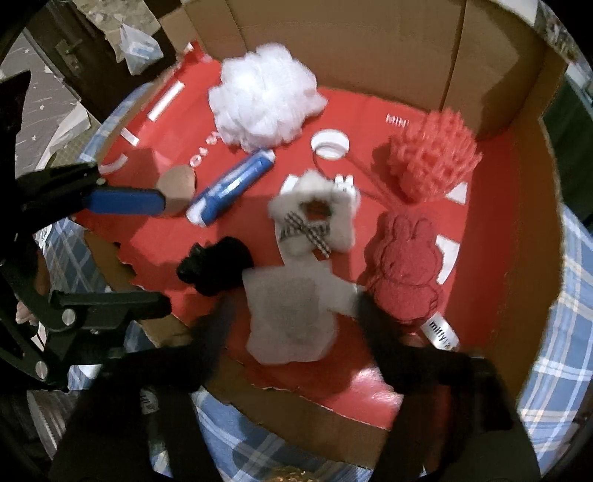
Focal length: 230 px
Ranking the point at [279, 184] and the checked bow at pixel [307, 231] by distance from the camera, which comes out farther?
The more distant is the point at [279, 184].
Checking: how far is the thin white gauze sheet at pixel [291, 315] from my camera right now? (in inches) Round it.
It's about 5 in away.
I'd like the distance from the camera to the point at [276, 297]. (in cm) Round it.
Somewhere near 14 cm.
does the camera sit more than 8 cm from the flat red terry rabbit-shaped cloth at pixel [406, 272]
yep
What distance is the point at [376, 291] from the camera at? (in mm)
Its depth is about 116 mm.
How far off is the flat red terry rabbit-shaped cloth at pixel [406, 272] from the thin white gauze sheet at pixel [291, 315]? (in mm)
Looks like 70 mm.
